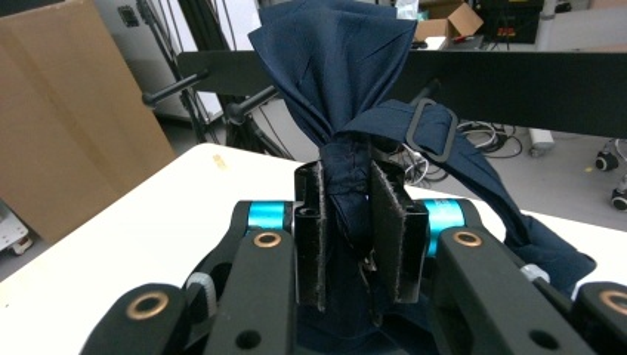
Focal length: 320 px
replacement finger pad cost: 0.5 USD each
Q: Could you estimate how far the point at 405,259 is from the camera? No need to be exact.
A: 8cm
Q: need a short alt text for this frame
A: A robot gripper pinches a bunched piece of fabric with a strap above a table in a cluttered workspace.
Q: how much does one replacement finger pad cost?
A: One replacement finger pad costs 0.5 USD.
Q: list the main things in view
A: gripper, fabric with strap, tabletop, cardboard box, cables, caster wheels
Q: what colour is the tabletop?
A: The tabletop is white.
